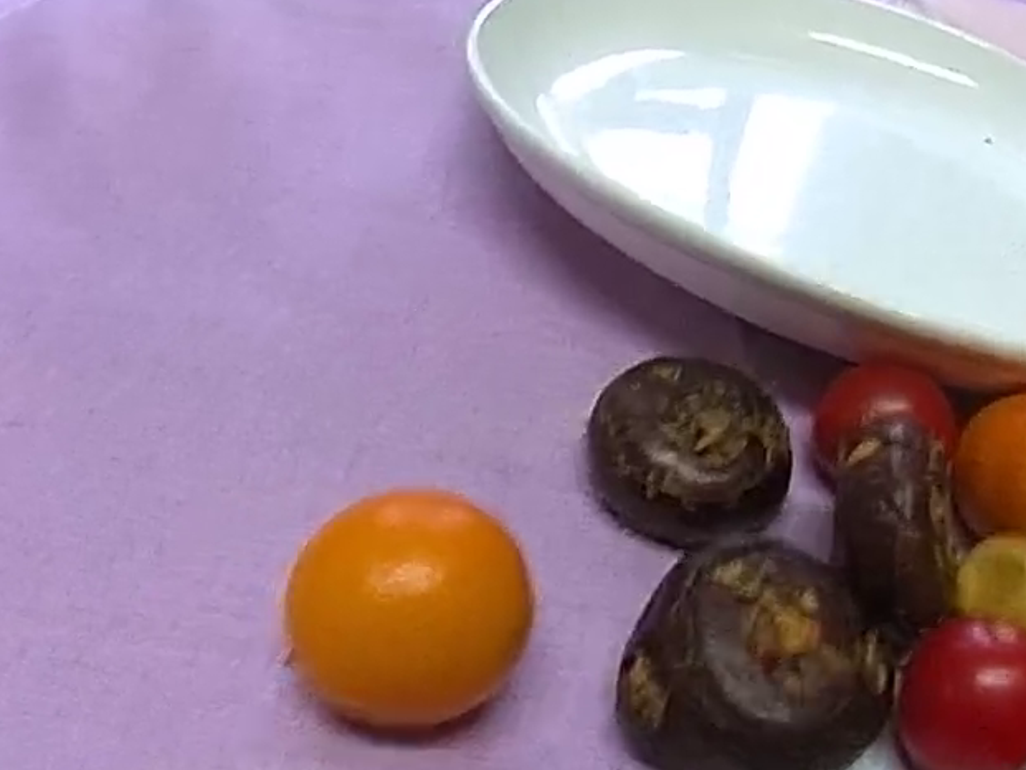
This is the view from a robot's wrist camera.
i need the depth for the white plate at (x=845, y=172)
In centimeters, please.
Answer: 29.9
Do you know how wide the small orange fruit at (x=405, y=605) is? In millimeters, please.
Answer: 38
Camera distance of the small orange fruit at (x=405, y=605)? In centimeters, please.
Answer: 14.8
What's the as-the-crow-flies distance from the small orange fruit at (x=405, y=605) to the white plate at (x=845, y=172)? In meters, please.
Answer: 0.235
